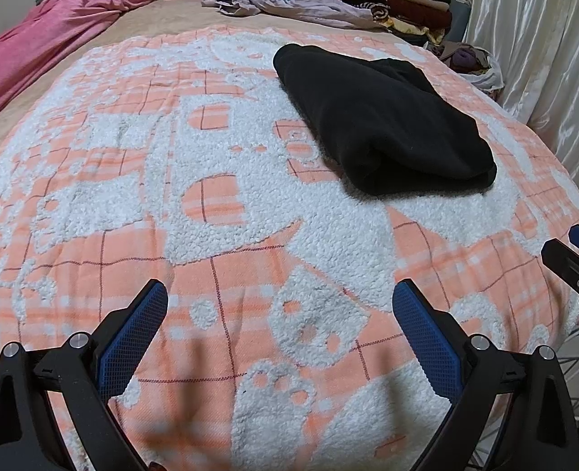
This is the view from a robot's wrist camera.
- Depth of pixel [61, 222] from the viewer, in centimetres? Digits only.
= 16.7
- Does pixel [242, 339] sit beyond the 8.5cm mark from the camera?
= Yes
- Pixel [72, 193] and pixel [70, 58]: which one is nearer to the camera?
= pixel [72, 193]
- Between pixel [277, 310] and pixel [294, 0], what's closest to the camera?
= pixel [277, 310]
